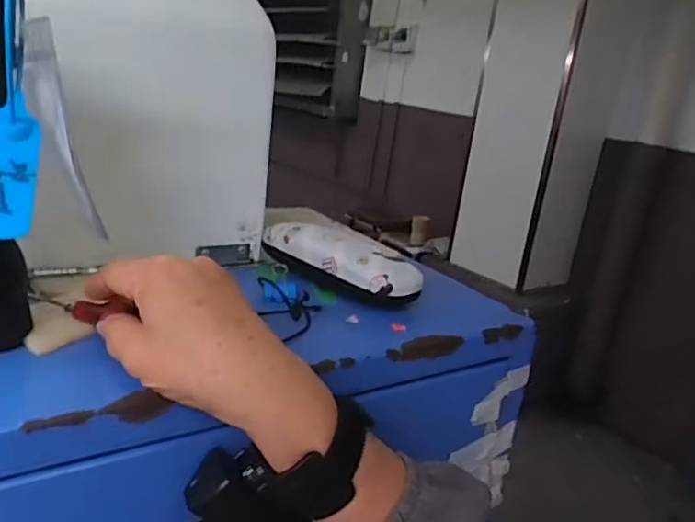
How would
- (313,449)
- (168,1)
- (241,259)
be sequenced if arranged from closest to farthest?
(313,449), (168,1), (241,259)

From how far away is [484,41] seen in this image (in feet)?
8.836

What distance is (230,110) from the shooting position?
0.476m

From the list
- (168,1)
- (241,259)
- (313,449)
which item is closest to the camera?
(313,449)

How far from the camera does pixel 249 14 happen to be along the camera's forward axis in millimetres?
469

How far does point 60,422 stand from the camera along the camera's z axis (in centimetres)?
27.9

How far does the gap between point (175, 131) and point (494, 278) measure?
241.4 cm

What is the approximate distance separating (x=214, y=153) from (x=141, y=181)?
64 mm

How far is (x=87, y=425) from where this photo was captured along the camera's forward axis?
0.939 ft

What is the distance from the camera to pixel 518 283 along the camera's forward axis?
2.586 meters

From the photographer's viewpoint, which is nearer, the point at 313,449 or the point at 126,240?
the point at 313,449

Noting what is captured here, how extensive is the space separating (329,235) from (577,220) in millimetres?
2329

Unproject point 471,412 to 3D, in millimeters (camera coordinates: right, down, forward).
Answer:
(101, 124, 476)

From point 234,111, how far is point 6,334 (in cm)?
24.3

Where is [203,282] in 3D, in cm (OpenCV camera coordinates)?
(-7.4, 1.1, 30.0)

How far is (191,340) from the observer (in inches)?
11.05

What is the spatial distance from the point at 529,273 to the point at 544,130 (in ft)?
2.070

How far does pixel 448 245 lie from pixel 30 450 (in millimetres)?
2755

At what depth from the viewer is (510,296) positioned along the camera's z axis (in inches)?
104.34

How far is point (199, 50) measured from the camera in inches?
18.13

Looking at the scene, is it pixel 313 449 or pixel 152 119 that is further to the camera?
pixel 152 119

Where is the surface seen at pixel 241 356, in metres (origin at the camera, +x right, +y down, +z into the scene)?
(-0.052, 0.046, 0.284)

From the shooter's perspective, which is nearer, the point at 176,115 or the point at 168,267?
the point at 168,267
